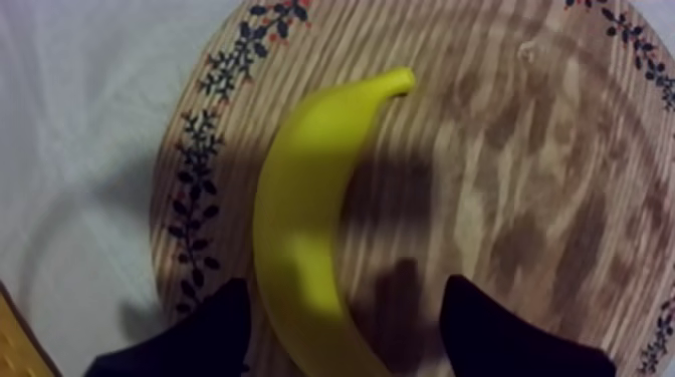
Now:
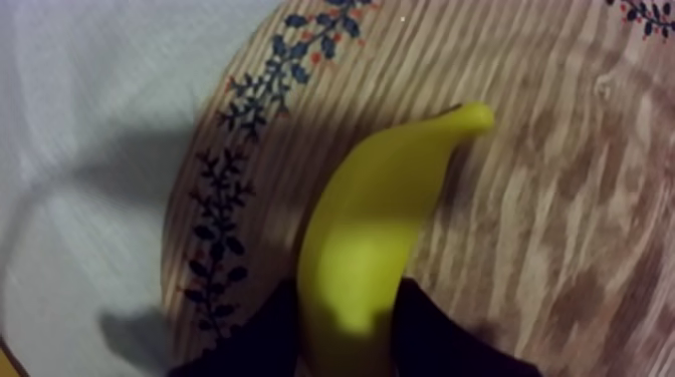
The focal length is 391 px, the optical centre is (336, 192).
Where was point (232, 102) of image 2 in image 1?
[209, 73]
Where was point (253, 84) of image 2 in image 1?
[225, 59]
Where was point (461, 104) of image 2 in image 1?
[391, 69]
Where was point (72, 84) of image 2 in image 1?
[81, 68]
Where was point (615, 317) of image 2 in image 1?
[561, 263]
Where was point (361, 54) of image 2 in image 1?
[308, 33]
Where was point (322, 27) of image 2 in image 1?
[278, 14]
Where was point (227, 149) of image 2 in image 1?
[205, 110]
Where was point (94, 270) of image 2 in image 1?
[91, 221]
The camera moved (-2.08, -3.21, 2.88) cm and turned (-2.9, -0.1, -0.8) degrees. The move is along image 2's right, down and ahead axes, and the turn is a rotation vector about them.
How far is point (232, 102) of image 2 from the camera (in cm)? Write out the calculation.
In image 1: (209, 73)
Lens distortion: too large to triangulate
Estimated depth ~ 14.1 cm
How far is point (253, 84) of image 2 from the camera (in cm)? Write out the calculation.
In image 1: (225, 59)
Lens distortion: too large to triangulate
Estimated depth ~ 14.0 cm
